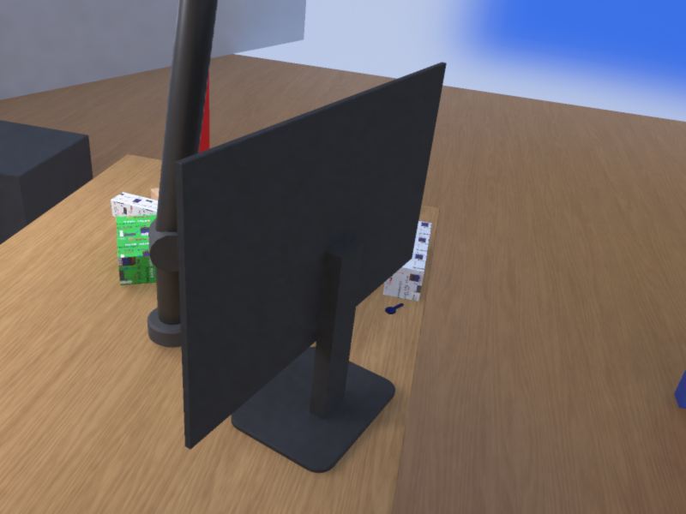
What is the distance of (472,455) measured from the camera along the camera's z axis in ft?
6.418

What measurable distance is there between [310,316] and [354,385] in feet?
0.693

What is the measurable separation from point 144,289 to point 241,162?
2.166 feet

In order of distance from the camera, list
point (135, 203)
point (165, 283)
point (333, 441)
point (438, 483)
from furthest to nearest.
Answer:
point (438, 483), point (135, 203), point (165, 283), point (333, 441)

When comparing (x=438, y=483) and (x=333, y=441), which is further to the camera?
(x=438, y=483)

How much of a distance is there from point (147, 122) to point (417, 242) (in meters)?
3.288

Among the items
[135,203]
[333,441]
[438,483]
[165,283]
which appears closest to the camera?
[333,441]

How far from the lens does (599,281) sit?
2948 millimetres

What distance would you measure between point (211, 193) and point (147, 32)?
4967mm

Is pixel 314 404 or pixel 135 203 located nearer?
pixel 314 404

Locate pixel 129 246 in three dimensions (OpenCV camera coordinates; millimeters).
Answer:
(-393, -20, 1184)

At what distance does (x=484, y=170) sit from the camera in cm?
399.4

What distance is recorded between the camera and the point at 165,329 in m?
1.025

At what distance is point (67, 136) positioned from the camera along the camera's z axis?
9.084 feet

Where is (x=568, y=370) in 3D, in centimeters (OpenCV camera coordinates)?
(82.5, 41.6, 236.0)

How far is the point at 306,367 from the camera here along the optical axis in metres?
1.018

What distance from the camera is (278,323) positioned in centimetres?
76.0

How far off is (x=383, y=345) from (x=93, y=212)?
2.390ft

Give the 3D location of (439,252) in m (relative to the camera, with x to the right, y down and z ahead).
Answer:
(0.455, -0.022, 3.037)

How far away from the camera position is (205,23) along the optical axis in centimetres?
81.8

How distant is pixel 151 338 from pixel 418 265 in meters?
0.498

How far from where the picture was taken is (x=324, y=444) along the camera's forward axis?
883mm

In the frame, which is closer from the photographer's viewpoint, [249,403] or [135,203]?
[249,403]
